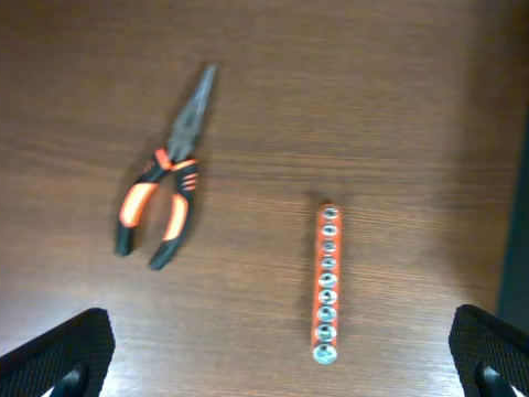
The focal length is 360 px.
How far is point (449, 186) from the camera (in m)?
0.285
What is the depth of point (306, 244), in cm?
28.9
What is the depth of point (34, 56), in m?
0.297
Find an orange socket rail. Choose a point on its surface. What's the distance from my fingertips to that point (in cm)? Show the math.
Where the fingertips would meet: at (280, 325), depth: about 9.5 cm
Orange socket rail: at (328, 236), depth: about 27.5 cm
Ahead = object depth - fingertip depth = 27.5 - 9.5 = 18.0 cm
Right of the fingertips: about 3.5 cm
Down from the fingertips: about -0.5 cm
Straight-line distance = sqrt(ahead^2 + right^2 + down^2) = sqrt(18.0^2 + 3.5^2 + (-0.5)^2) = 18.3 cm
